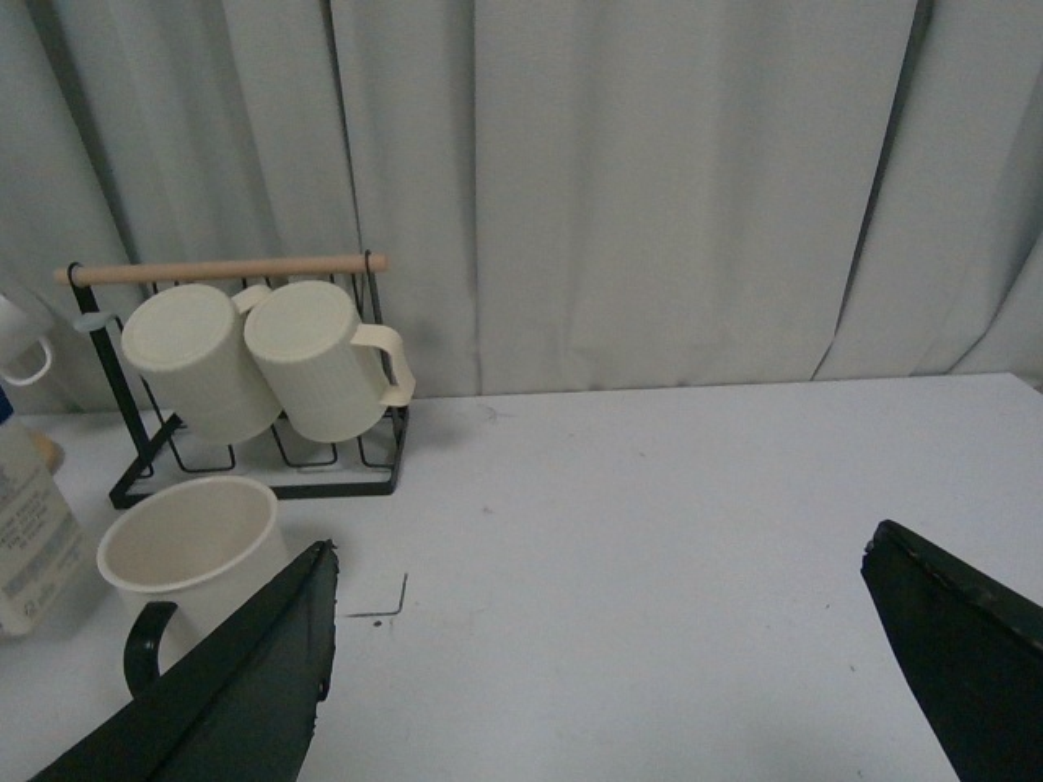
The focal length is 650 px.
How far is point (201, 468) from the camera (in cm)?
54.7
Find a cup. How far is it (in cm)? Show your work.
Position in the image: (310, 342)
Endpoints: (290, 284), (372, 426)
Apparent size = √((372 − 290)² + (426 − 284)²) = 164 px
Physical size ≈ 11.8 cm
Depth = focal length × physical size / apparent size = 650 × 11.8 / 164 = 46.8 cm
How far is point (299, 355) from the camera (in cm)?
42.2
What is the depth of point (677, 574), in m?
0.446
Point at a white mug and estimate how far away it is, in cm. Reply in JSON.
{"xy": [183, 338], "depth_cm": 42.7}
